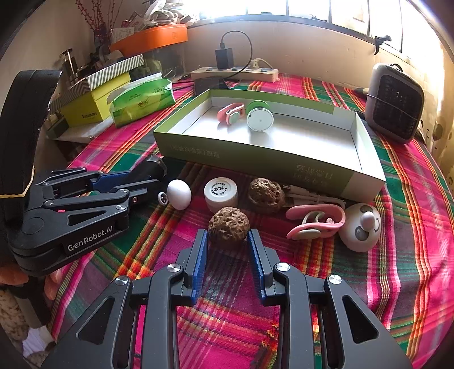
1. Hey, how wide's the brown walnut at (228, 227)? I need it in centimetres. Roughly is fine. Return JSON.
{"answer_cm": 3}
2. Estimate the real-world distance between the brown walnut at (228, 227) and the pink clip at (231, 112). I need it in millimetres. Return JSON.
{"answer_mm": 174}
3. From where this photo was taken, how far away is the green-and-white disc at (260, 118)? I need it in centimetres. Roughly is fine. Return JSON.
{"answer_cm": 20}
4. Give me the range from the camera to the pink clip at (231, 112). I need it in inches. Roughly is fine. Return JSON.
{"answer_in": 9}
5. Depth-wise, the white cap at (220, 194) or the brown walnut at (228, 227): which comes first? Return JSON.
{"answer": "brown walnut"}
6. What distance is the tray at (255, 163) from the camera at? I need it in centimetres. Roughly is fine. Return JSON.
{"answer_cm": 15}
